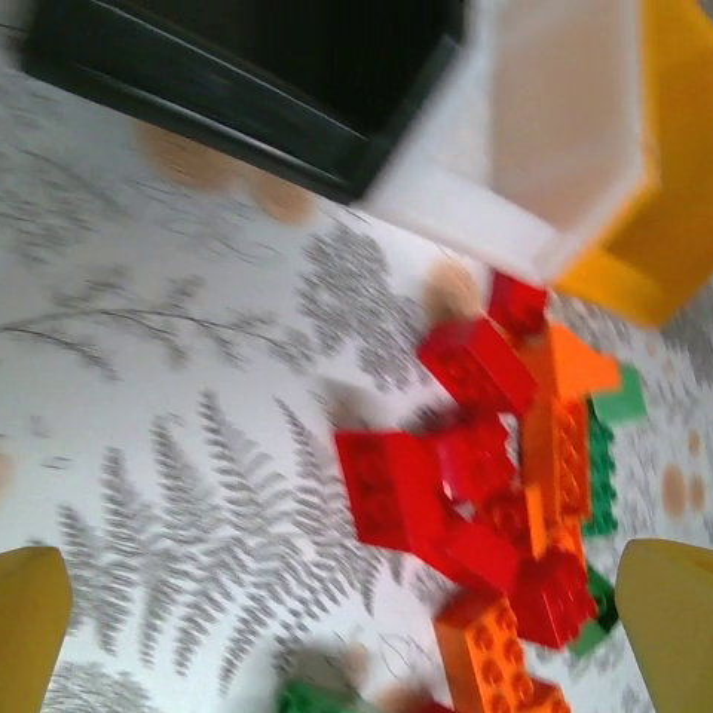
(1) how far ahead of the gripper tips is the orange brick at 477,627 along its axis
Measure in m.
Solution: 0.102 m
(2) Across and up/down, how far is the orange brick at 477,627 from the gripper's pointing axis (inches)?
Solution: 2.4 in to the right and 5.5 in down
